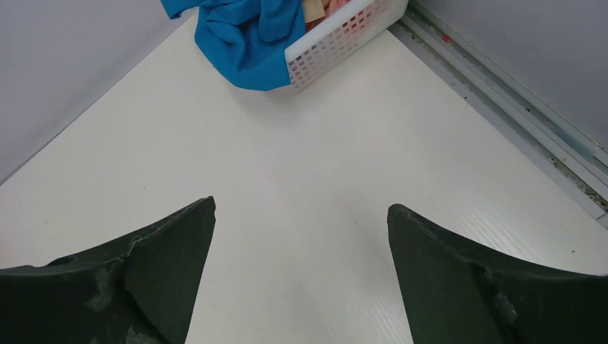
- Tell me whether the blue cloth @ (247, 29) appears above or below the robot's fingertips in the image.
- above
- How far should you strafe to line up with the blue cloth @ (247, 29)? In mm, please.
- left 68 millimetres
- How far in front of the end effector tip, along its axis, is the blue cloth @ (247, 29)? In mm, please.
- about 288 millimetres
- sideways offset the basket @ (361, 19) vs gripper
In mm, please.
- right 64 millimetres
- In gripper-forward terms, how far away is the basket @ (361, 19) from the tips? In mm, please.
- about 267 millimetres
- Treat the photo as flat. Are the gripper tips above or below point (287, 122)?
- below
